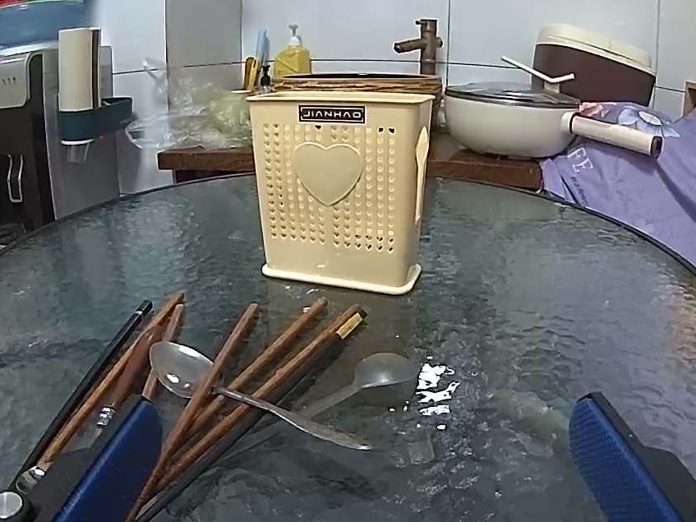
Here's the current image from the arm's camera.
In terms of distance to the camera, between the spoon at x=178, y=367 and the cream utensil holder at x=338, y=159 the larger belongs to the cream utensil holder.
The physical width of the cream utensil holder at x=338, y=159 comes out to 5.3 inches.
